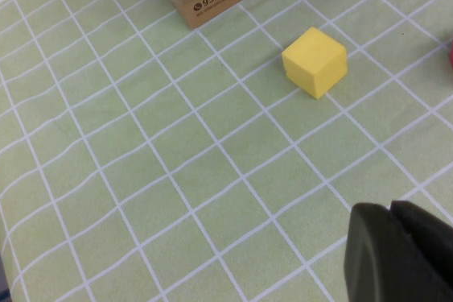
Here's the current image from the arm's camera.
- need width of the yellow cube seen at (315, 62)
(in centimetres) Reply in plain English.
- Width-wise, the yellow cube seen at (315, 62) comes in at 5.0 cm.
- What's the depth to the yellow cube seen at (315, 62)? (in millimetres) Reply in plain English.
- The range from the camera to the yellow cube seen at (315, 62) is 381 mm.
